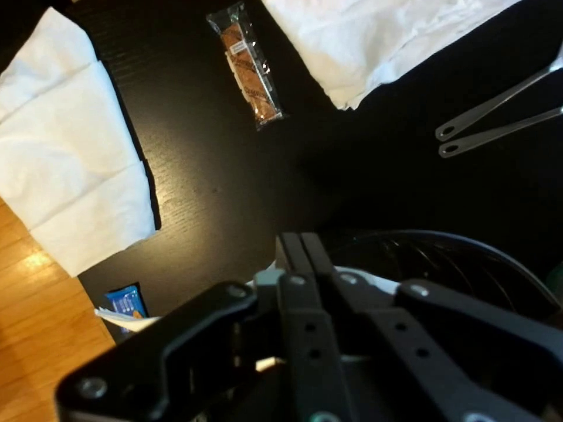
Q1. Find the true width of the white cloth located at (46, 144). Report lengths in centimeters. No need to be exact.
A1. 29 cm

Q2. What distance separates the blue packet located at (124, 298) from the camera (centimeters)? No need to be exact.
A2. 64 cm

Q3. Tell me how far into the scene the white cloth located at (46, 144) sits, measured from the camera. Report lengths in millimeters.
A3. 594 mm

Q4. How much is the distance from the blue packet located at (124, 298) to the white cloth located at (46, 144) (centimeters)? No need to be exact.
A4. 25 cm

